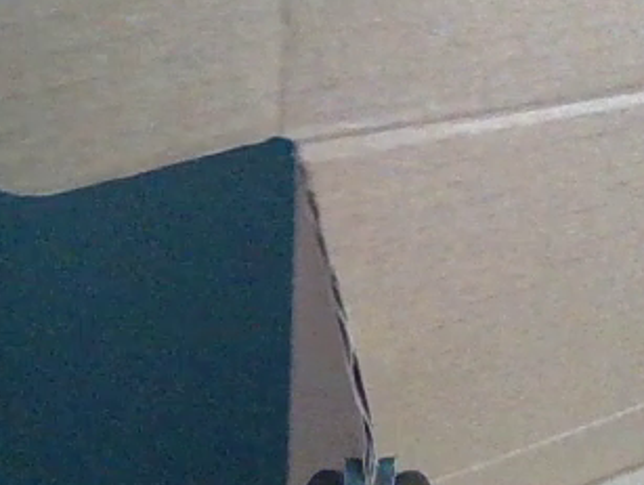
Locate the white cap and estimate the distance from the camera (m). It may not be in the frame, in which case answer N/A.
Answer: N/A
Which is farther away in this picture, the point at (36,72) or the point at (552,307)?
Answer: In this photo, of the point at (36,72) and the point at (552,307), the more distant one is the point at (552,307).
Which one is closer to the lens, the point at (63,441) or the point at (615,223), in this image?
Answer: In the comparison between the point at (63,441) and the point at (615,223), the closer to the camera is the point at (615,223).
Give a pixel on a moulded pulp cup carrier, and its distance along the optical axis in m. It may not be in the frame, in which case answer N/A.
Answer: N/A
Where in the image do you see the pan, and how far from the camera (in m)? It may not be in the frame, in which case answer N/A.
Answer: N/A
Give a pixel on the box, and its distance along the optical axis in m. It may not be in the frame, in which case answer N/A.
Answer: (634,181), 0.141 m
